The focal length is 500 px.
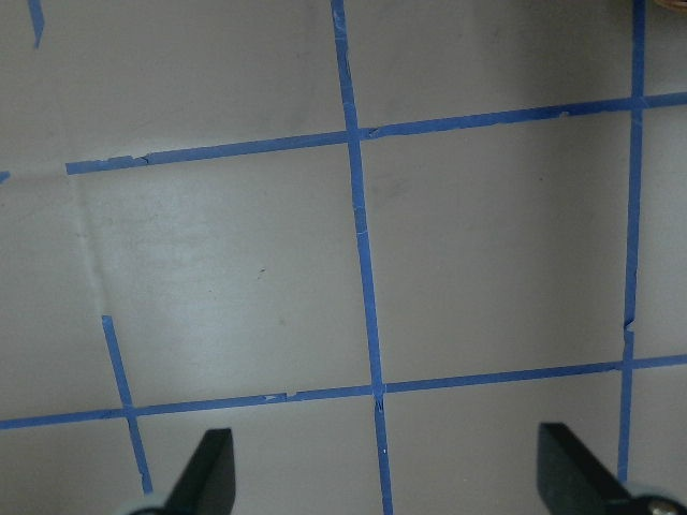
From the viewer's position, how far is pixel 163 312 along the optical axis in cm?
46.5

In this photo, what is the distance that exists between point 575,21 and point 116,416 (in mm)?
545

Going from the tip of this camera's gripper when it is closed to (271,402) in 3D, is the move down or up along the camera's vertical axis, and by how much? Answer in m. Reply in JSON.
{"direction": "down", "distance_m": 0.083}

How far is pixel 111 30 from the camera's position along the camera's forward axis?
1.312 feet

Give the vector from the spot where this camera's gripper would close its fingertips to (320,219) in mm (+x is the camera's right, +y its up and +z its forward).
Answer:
(-34, 93, 280)

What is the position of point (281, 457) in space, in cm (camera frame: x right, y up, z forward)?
(-6.4, -20.2, 50.6)

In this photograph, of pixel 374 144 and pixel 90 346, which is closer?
pixel 374 144

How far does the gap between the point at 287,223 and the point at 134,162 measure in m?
0.14

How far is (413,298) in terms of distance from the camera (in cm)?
46.1

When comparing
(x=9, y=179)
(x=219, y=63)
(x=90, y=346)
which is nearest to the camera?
(x=219, y=63)

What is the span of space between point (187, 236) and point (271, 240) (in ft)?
0.24

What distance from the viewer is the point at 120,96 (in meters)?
0.41

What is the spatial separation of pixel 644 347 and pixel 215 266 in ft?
1.35

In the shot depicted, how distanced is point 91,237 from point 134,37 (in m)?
0.18

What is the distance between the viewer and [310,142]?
42.3 cm

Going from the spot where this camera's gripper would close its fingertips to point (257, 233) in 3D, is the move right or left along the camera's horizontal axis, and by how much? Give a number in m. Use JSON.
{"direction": "left", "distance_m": 0.091}

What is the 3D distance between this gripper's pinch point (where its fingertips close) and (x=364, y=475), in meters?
0.39

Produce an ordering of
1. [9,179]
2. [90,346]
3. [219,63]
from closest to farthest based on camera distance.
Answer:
[219,63], [9,179], [90,346]

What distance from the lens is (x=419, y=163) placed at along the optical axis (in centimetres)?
42.7

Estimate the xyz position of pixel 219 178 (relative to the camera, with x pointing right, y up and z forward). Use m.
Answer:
(-0.109, 0.070, 0.431)

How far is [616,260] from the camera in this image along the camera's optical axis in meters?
0.45

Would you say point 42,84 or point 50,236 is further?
point 50,236

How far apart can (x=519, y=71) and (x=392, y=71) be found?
0.10m

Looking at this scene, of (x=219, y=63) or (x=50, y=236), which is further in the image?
(x=50, y=236)

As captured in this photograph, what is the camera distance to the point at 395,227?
1.452 feet

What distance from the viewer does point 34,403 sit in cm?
49.0

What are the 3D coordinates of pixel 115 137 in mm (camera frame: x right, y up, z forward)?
(-195, 103, 422)
